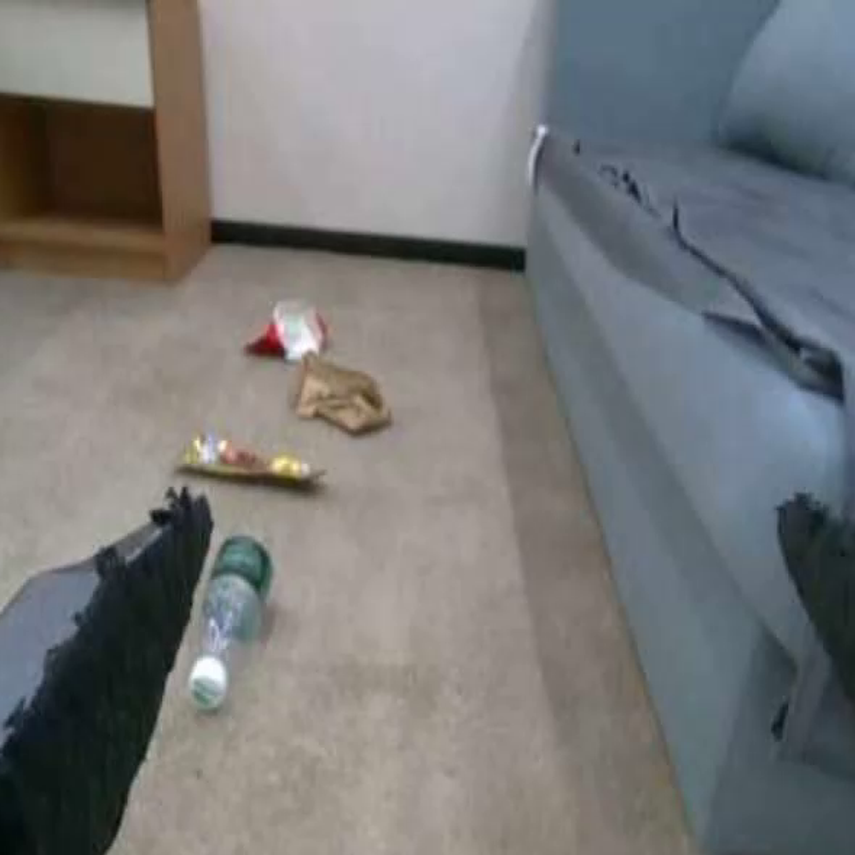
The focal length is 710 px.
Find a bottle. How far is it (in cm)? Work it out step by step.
Pixel: (239, 577)
Edge pixels: (203, 617), (256, 631)
Apparent size = sqrt((256 - 203)^2 + (631 - 617)^2) = 55 px
Real size ≈ 5.2 cm
Distance = focal length * real size / apparent size = 710 * 5.2 / 55 = 67.1 cm
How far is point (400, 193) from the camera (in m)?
1.804
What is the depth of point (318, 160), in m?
1.770
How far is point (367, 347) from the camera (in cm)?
136.3
